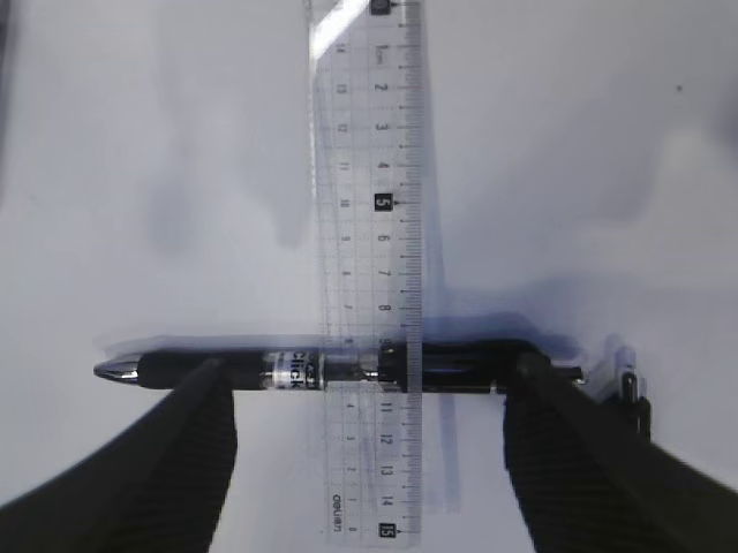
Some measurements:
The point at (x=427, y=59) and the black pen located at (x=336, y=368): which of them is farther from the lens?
the black pen located at (x=336, y=368)
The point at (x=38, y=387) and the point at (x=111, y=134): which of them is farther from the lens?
the point at (x=38, y=387)
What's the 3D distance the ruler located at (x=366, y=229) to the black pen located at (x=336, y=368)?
4.4 cm
